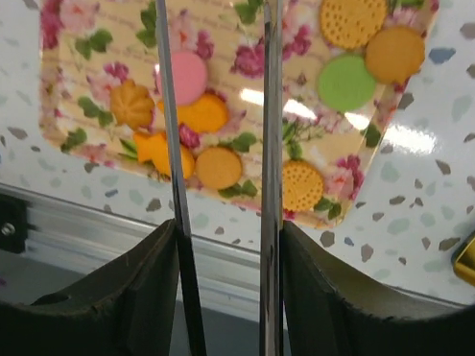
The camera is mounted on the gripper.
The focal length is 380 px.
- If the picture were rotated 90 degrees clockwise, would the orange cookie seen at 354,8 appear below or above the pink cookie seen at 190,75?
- Below.
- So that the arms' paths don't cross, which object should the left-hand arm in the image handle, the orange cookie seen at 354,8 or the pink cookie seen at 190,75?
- The pink cookie.
